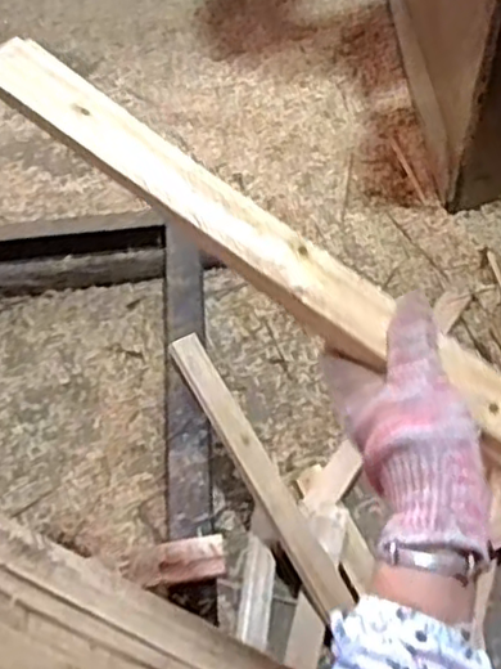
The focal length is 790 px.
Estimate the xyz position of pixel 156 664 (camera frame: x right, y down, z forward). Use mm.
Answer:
(-91, 324, 893)

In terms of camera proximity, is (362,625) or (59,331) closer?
(362,625)

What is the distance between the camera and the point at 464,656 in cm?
41.0

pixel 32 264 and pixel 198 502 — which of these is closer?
pixel 198 502

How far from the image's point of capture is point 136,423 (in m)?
1.203

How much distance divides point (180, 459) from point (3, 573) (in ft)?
0.735

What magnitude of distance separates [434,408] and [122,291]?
911 mm

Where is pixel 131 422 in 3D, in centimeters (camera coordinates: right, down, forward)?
(-16.7, 11.7, 120.3)

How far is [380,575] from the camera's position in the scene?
430mm

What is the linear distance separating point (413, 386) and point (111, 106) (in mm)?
269

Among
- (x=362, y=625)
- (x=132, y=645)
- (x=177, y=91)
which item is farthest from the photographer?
(x=177, y=91)

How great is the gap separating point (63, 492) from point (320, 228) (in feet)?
1.856

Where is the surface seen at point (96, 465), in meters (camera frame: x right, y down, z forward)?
(-0.208, 0.170, 1.171)

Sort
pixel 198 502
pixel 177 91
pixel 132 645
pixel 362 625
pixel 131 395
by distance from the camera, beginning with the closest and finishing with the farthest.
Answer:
pixel 362 625 < pixel 132 645 < pixel 198 502 < pixel 131 395 < pixel 177 91

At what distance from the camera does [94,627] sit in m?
0.902

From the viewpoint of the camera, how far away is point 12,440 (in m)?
1.203

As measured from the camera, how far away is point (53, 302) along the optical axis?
4.255 ft

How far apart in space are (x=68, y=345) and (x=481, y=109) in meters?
0.720

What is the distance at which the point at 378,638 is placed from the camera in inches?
16.18

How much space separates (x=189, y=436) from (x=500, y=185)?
613 mm

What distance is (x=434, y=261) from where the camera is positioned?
4.188 feet

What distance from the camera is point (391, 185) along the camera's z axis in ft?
4.490

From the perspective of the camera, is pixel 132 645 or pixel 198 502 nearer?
pixel 132 645
